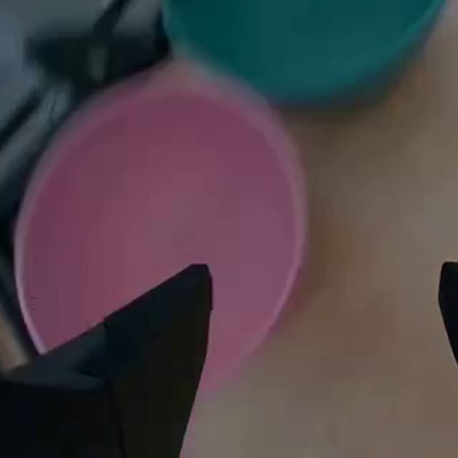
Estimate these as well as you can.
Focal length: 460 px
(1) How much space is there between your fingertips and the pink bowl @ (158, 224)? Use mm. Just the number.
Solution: 199
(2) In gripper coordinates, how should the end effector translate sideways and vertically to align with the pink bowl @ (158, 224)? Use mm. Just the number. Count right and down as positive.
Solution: -92, 52
